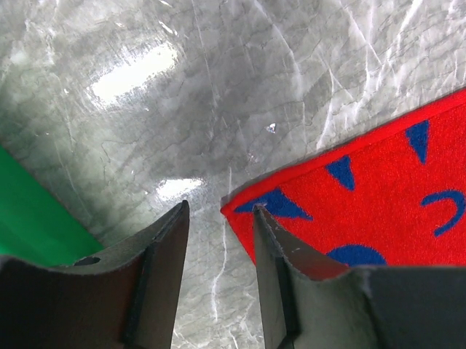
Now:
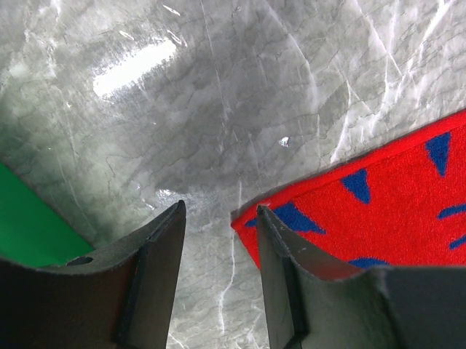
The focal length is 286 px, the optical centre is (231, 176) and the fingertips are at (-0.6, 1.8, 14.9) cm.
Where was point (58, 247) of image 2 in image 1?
[55, 228]
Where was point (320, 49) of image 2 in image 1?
[303, 38]
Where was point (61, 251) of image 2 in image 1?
[58, 231]
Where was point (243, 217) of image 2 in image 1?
[233, 202]
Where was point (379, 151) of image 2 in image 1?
[361, 138]
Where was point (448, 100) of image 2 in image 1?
[426, 89]
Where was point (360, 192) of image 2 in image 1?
[344, 178]
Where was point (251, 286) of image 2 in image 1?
[243, 272]
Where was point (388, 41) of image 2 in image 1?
[367, 32]
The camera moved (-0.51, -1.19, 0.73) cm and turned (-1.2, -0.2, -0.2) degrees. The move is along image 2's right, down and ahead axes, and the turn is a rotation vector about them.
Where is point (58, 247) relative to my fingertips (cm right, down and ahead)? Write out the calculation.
Same point in image 1: (55, 228)
Lens distortion: small
Without the rotation = (55, 228) rotated by (1.2, 0.2, 0.2) degrees = (57, 221)
Shift in y = 221 - 247 = -26 px
Pixels from centre = 221 - 176 = 45 px
Depth = (focal length · move down - pixels from centre · move ahead) / shift = (286 · (-1.19) - 45 · 0.73) / (-26) = (-340.34 - 32.85) / (-26) = -373.19 / (-26) = 14.4 cm
Right of the camera ≈ -8.9 cm
Down from the camera ≈ 3.6 cm
Offset = (right, down, depth) - fingertips = (-8.9, 3.6, 14.4) - (-0.6, 1.8, 14.9) = (-8.3, 1.8, -0.5) cm
Between the fingers? no
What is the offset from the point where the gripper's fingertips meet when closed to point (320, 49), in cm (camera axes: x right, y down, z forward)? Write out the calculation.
Same point in image 1: (303, 38)
Lens distortion: small
Without the rotation = (303, 38) rotated by (1.2, 0.2, 0.2) degrees = (305, 31)
Shift in y = 31 - 49 = -18 px
Pixels from centre = 31 - 176 = -145 px
Depth = (focal length · move down - pixels from centre · move ahead) / shift = (286 · (-1.19) - (-145) · 0.73) / (-18) = (-340.34 - (-105.85)) / (-18) = -234.49 / (-18) = 13.0 cm
Right of the camera = (x - centre x) · depth / focal length = (320 - 231) · 13.0 / 286 = 4.0 cm
Down from the camera = (y - centre y) · depth / focal length = (49 - 176) · 13.0 / 286 = -5.8 cm
Offset = (right, down, depth) - fingertips = (4.0, -5.8, 13.0) - (-0.6, 1.8, 14.9) = (4.6, -7.6, -1.9) cm
Between the fingers? no
